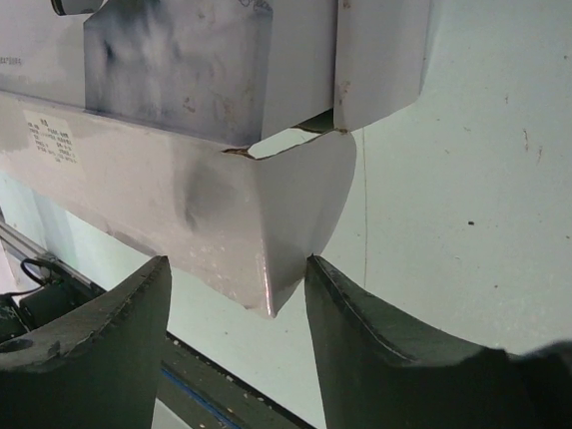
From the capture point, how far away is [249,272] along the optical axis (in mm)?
136

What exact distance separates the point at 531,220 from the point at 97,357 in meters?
0.17

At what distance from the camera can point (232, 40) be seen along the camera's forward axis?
111 mm

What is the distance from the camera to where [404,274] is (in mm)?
224

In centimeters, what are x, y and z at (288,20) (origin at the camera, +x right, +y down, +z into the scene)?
(0.1, -5.2, 11.4)

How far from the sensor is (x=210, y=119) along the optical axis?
0.12 meters

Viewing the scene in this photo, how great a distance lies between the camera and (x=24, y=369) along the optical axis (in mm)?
44

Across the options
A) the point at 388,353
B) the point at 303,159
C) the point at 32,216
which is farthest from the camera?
the point at 32,216

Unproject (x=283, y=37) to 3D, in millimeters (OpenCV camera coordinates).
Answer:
(-1, -47, 114)

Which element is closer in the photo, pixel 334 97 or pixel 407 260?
pixel 334 97

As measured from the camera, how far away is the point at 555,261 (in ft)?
0.58

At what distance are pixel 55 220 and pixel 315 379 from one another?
40.1 cm

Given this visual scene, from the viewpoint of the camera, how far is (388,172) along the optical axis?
20.9 centimetres

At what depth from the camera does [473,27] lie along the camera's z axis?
6.50 inches

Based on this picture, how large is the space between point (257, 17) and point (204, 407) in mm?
408

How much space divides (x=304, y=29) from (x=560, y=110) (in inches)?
3.88

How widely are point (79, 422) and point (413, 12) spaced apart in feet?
0.54

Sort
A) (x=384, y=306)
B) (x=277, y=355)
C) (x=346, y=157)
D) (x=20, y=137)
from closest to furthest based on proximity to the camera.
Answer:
(x=384, y=306) < (x=346, y=157) < (x=20, y=137) < (x=277, y=355)

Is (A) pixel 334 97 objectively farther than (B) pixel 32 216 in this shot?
No

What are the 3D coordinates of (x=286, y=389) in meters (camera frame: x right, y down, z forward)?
(-0.001, 0.134, 0.330)

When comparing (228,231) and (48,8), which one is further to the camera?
(48,8)

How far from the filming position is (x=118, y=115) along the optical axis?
14.8 centimetres

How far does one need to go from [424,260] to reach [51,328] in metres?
0.18
